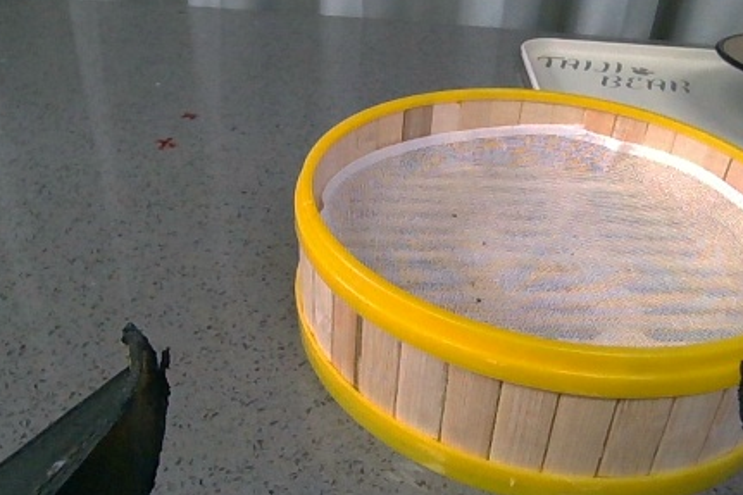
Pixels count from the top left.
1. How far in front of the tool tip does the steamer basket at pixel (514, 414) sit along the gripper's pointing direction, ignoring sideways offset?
Still 82 mm.
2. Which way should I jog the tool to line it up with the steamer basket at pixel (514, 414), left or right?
Confirmed: right.
